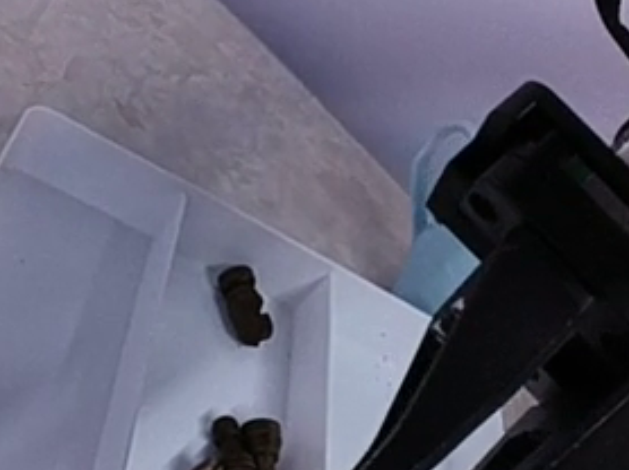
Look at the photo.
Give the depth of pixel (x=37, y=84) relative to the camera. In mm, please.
398 millimetres
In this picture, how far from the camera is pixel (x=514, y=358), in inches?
5.8 inches
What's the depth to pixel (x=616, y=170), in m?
0.153 metres
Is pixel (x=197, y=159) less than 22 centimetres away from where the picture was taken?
no
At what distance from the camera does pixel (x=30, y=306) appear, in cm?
30.3 centimetres
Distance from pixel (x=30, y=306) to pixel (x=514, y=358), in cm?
21.7 centimetres
